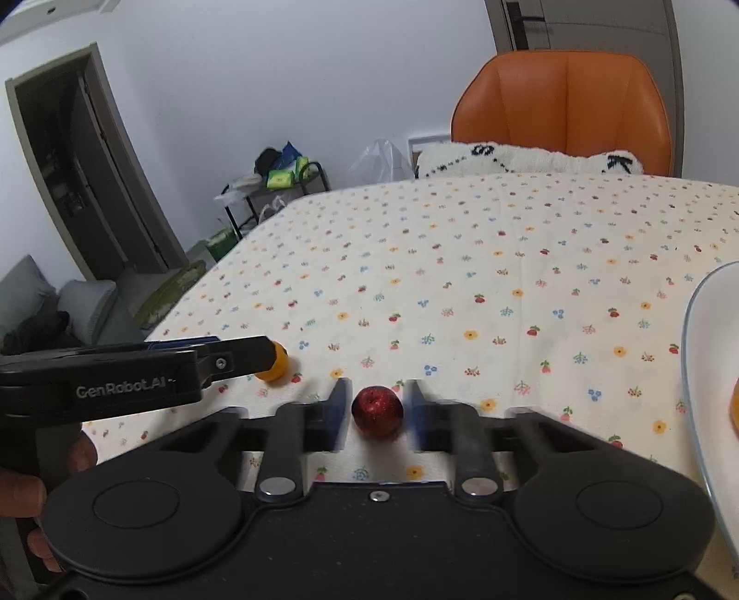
(1) What depth does the camera see the dark red round fruit seen at (377, 411) at (inches)? Roughly is fine.
Solution: 5
(2) Let me know the depth of the surface at (365, 27). I need it in inches. Roughly is fine.
Solution: 48
(3) is the surface at (616, 325) nearer to camera compared to the surface at (160, 370)
Solution: No.
(4) How much distance separates the camera from the surface at (661, 196) (inches)? Roughly is fine.
Solution: 10
(5) Compute the depth of the surface at (345, 180) in camera coordinates. I need it in inches. Roughly is fine.
Solution: 71
(6) The surface at (465, 438) — depth (inches)? Roughly is fine.
Solution: 3
(7) How far away does the surface at (535, 191) sit from the point where this was shot (inches)? Roughly is fine.
Solution: 13
